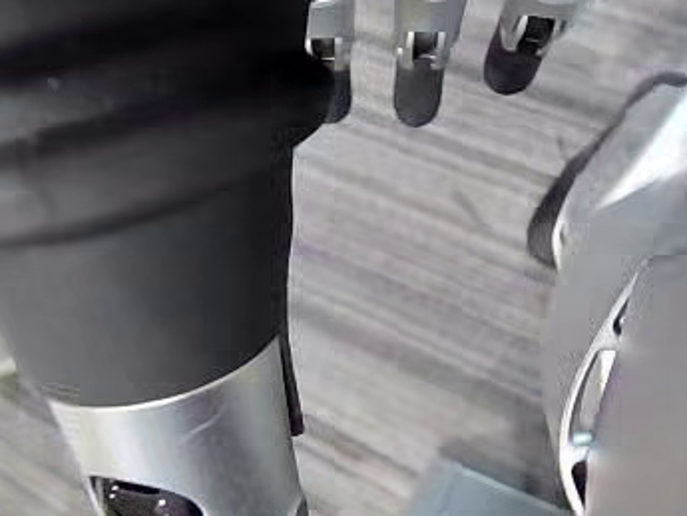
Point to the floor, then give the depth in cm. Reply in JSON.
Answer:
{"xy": [455, 265], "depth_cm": 60.2}

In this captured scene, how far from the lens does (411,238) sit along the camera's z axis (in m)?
0.614

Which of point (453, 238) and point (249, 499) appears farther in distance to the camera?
point (453, 238)

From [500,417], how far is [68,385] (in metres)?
0.589

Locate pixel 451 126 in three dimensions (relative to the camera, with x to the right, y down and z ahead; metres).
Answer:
(0.105, -0.129, 0.589)

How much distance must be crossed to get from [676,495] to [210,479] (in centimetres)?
13.5

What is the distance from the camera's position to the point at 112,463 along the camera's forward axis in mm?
64

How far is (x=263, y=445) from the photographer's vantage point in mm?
71

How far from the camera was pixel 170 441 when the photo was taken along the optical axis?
63 mm

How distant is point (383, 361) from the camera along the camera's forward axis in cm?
63.7

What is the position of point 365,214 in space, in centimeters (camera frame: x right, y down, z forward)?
(2.3, -4.7, 62.7)

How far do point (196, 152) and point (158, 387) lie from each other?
2.5 centimetres

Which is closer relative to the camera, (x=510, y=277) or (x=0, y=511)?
(x=510, y=277)

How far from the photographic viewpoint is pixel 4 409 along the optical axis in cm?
82.9

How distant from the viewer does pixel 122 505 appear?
6.7 cm

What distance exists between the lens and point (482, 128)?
0.579m

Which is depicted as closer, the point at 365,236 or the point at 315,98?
the point at 315,98

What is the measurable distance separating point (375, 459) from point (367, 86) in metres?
0.390
